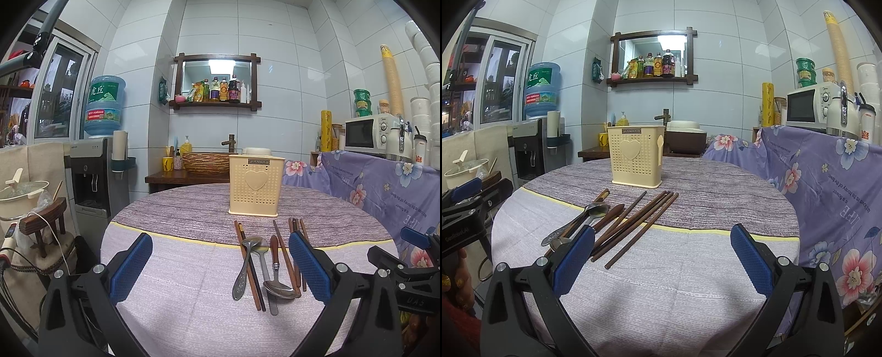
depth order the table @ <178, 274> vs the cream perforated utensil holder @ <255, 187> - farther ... cream perforated utensil holder
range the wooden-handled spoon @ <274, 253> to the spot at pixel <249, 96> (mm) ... 1302
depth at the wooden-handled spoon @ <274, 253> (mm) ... 251
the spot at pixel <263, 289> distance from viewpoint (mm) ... 182
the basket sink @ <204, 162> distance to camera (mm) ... 985
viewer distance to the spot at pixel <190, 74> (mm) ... 1269
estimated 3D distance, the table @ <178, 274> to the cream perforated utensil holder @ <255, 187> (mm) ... 280
